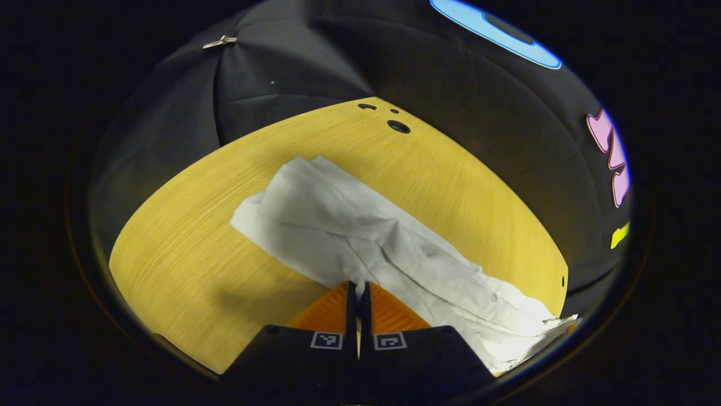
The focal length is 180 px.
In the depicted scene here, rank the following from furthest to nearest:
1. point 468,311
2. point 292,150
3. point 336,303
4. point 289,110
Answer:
point 289,110
point 292,150
point 468,311
point 336,303

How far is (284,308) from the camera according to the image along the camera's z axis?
4.43 inches

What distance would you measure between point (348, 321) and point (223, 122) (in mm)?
616

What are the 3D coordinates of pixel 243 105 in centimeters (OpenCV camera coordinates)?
(-33.9, -33.2, 36.2)

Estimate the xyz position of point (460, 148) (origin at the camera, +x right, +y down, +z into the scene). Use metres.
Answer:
(0.250, -0.163, 0.377)

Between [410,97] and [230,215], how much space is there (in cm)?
45.4

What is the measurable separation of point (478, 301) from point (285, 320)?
195 mm

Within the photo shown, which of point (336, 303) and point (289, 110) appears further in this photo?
point (289, 110)

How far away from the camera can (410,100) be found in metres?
0.362

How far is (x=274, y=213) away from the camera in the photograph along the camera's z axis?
148mm

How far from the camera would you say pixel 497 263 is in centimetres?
20.0

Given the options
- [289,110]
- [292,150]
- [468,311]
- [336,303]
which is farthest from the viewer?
[289,110]

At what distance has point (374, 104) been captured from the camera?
0.377m

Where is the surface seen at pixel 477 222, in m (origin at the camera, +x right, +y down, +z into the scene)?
(0.181, 0.028, 0.234)

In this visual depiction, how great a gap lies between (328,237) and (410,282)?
9.0 cm

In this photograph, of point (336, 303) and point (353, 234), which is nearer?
point (336, 303)

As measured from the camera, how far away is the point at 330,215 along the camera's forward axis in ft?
0.530

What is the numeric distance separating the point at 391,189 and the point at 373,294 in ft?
0.467

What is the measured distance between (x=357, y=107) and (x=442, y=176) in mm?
241

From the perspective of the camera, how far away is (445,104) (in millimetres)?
316

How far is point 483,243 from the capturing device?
8.27 inches

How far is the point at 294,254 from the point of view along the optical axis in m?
0.139

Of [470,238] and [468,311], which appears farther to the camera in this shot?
[470,238]
